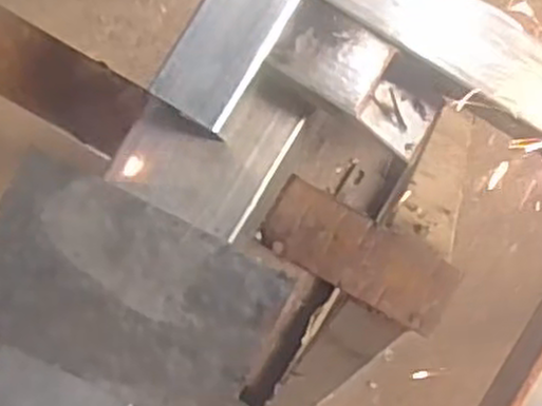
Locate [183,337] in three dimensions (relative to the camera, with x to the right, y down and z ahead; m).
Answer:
(-0.046, 0.073, 0.431)

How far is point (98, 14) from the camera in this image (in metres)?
1.206

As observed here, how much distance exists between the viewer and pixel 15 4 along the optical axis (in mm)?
1221

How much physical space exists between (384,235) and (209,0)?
18.9cm

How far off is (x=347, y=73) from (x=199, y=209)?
0.107m

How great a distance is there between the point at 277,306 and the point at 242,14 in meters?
0.151

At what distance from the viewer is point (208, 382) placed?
0.430 m

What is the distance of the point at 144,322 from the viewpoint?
0.434 m

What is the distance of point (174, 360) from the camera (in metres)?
0.431

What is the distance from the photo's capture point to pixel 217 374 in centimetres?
43.0

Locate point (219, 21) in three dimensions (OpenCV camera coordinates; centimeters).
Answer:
(-2.4, -8.7, 40.0)

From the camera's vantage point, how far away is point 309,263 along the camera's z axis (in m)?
0.508

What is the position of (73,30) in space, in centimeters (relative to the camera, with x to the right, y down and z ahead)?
(-27.7, -24.5, 120.4)

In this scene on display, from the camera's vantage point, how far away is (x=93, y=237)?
1.437 feet

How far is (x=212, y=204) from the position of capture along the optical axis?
43.5cm
